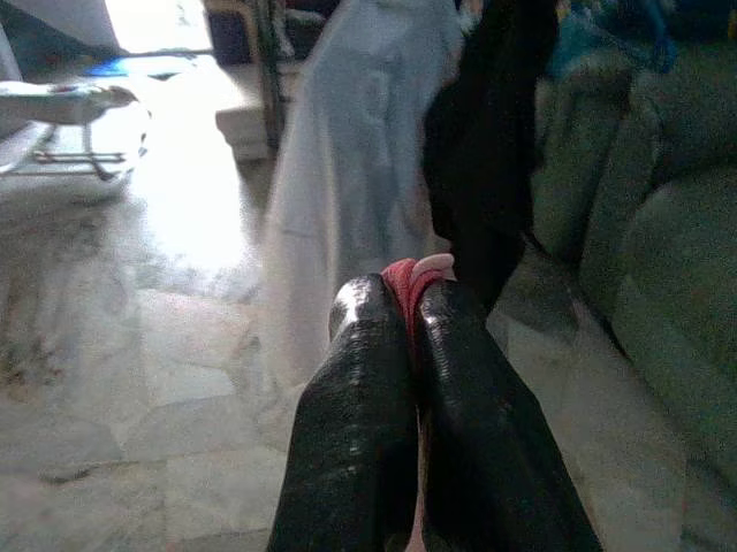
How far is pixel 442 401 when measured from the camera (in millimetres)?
61

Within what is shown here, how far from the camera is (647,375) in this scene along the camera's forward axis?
891 millimetres

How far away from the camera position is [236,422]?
888mm

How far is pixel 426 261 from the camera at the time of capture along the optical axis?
91 millimetres

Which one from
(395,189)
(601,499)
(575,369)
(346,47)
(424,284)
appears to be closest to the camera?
(424,284)

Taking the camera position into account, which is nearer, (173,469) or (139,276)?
(173,469)

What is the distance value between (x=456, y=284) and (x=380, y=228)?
502mm

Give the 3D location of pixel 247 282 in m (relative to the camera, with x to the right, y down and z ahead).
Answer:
(-0.312, 0.008, 1.184)

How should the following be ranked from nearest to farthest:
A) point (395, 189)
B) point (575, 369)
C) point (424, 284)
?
point (424, 284)
point (395, 189)
point (575, 369)

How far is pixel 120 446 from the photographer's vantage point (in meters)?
0.85

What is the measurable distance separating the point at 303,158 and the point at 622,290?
73.1 cm

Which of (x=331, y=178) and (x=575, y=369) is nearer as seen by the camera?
(x=331, y=178)

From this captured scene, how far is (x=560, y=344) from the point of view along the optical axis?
1.04 metres

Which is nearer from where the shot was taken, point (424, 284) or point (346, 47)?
point (424, 284)

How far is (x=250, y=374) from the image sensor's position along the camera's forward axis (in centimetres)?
97.0

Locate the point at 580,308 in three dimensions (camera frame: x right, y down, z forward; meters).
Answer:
(0.515, 0.072, 1.142)

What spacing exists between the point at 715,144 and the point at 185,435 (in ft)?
3.52

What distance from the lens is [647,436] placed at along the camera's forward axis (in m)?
0.88

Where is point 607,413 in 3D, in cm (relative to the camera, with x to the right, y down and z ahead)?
(46.4, 26.3, 91.1)

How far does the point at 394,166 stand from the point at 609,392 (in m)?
0.70

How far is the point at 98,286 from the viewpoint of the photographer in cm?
114.5

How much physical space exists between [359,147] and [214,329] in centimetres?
69.5

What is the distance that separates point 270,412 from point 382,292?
886 mm
